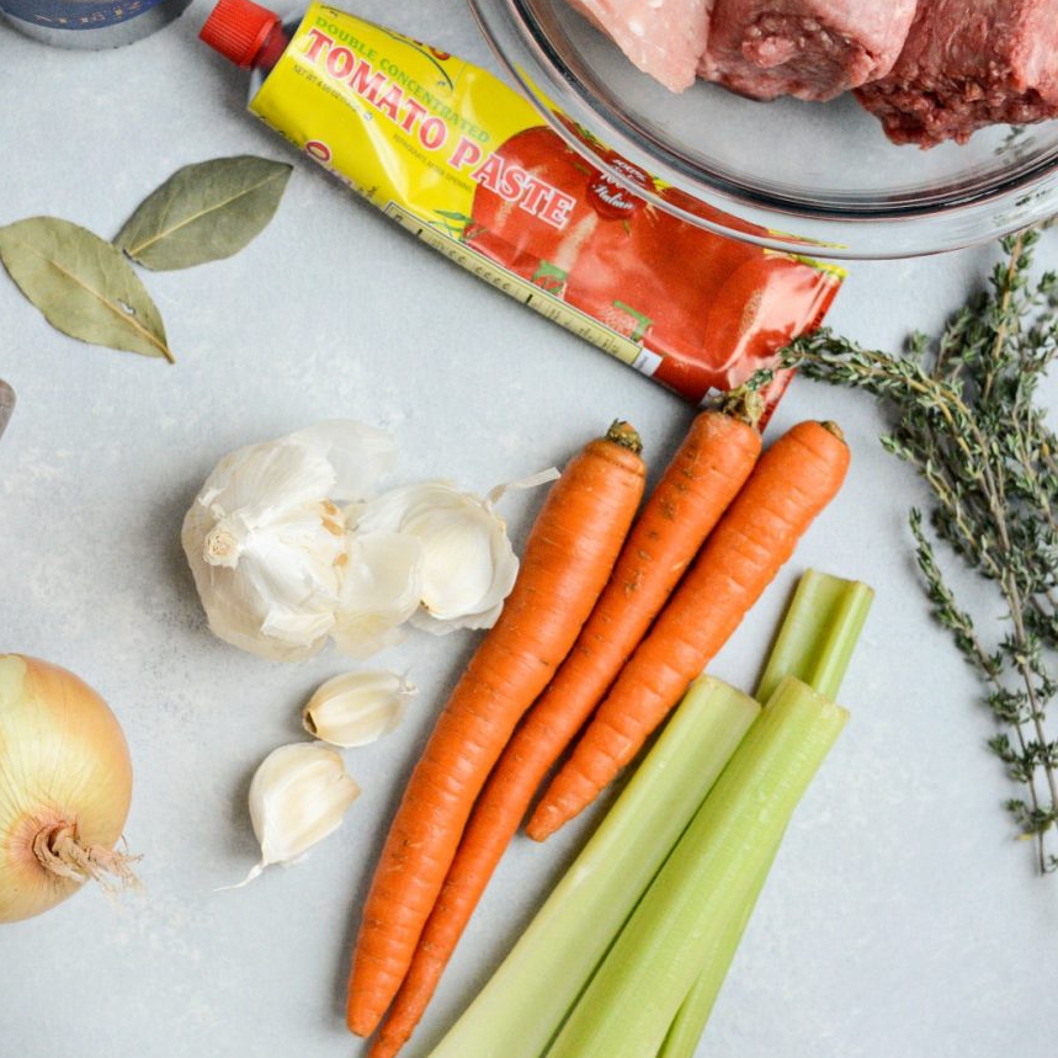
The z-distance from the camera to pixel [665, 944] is 0.581 metres.
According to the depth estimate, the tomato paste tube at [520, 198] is 0.576 metres from the camera.
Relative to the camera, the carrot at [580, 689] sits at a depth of 0.598 metres.
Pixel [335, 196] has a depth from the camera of 0.592 metres.
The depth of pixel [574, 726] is 0.600 metres.
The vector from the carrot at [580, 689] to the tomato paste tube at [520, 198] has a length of 0.143 metres.
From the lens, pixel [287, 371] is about 0.594 metres away.
